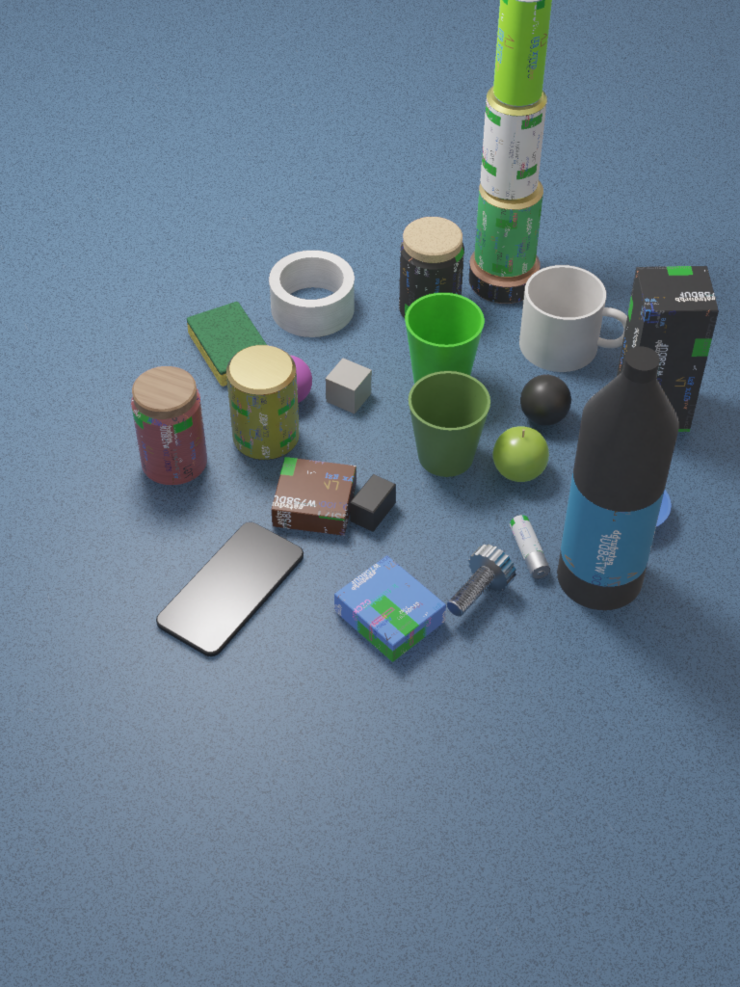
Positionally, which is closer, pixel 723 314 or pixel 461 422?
pixel 461 422

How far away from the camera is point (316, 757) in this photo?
1.405 m

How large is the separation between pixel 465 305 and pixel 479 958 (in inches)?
28.43

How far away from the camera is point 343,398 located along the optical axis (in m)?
1.685

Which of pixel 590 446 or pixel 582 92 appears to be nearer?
pixel 590 446

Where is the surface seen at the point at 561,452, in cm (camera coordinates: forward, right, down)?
(165.6, 21.1, -4.5)

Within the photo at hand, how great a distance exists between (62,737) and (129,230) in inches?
29.21

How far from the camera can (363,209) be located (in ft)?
6.331

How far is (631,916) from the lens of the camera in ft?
4.275

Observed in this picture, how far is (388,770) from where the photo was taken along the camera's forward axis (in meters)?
1.396

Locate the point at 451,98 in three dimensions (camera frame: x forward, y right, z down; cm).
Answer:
(208.8, 11.3, -54.9)

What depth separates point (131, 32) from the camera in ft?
7.195

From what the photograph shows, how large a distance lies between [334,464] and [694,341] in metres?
0.399

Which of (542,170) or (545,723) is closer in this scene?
(545,723)

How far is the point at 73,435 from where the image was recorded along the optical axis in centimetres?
167.1

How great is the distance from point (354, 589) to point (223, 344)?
387mm

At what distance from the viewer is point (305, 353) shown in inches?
69.18
